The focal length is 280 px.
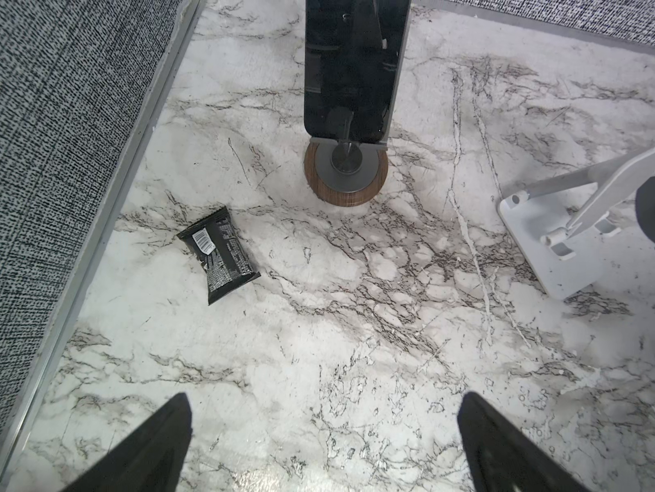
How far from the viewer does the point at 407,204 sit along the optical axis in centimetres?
30.7

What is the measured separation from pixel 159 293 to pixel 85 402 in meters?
0.111

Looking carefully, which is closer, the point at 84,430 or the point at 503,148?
the point at 84,430

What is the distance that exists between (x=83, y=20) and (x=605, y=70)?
0.611 m

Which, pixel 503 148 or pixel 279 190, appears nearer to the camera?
pixel 279 190

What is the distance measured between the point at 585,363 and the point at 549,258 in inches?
4.02

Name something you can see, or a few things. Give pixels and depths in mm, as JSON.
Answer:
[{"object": "phone stand", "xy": [345, 170], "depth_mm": 300}]

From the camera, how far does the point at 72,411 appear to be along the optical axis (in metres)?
0.249

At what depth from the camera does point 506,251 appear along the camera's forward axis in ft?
0.977

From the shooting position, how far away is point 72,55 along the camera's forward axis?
0.287m

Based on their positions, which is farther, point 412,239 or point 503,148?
point 503,148

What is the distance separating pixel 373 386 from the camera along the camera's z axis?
0.263m

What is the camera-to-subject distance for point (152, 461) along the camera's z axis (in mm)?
72

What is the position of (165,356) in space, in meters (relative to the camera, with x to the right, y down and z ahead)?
(-0.158, 0.101, 0.263)

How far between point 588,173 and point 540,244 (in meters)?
0.083

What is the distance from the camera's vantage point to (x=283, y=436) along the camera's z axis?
0.823 feet

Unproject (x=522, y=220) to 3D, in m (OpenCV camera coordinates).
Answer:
(0.208, -0.025, 0.298)

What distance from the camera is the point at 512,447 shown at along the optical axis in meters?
0.068
